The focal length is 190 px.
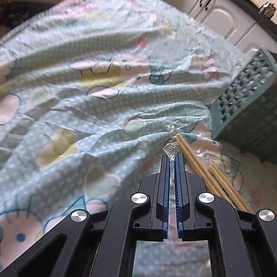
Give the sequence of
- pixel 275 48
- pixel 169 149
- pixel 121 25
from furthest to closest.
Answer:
1. pixel 275 48
2. pixel 121 25
3. pixel 169 149

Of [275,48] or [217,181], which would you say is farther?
[275,48]

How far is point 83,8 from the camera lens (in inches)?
10.70

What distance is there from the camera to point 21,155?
0.419 ft

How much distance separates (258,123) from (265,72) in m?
0.066

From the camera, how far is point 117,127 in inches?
7.11

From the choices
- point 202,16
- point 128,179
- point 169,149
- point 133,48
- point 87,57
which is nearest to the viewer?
point 128,179

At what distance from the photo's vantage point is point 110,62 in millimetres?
223

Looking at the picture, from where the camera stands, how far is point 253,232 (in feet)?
0.195

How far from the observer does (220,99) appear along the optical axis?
0.843ft

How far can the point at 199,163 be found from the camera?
0.626ft

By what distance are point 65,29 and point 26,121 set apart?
15.4 cm

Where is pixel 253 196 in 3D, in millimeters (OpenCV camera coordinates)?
(141, 79, 205)

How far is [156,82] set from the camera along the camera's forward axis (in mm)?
243

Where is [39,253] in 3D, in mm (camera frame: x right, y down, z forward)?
(-37, 42, 54)

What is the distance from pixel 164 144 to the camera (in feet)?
0.619

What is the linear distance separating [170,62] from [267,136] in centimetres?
18.8

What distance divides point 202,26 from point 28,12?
118.6 centimetres

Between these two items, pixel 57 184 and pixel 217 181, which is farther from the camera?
pixel 217 181

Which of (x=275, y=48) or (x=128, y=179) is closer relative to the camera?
(x=128, y=179)

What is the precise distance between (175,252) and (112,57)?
22.7 cm

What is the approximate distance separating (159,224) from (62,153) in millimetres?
101

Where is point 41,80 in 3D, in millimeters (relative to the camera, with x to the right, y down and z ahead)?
(-99, -54, 169)
